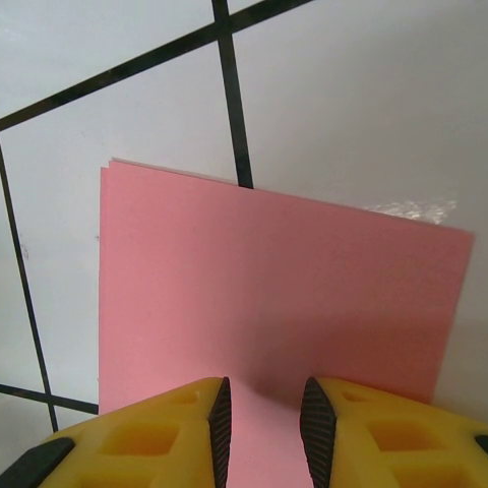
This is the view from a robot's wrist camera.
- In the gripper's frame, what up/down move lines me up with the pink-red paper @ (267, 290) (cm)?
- Up by 2.2 cm.
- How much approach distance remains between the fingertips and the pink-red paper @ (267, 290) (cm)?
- 1.1 cm.
